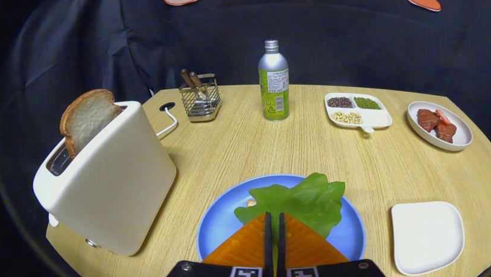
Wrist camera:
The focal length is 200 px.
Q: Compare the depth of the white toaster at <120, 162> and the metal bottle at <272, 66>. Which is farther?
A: the metal bottle
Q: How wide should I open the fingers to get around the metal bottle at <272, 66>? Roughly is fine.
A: 61 millimetres
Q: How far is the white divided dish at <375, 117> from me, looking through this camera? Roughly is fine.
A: 425 millimetres
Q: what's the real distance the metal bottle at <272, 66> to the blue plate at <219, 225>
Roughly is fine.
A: 332 millimetres
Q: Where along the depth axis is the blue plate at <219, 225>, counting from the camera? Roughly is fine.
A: 222 millimetres
